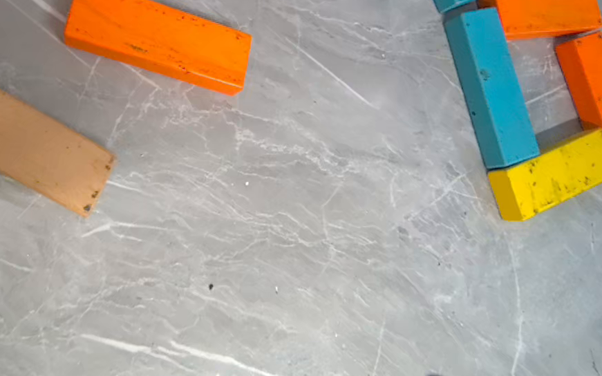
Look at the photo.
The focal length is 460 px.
the point at <374, 83> z distance from camera:
284 millimeters
the point at <542, 351> distance to camera:
328 millimeters
camera-to-point at <245, 64> distance:
229 millimeters
measured distance the point at <429, 52> to the point at <245, 64>:
132 millimeters
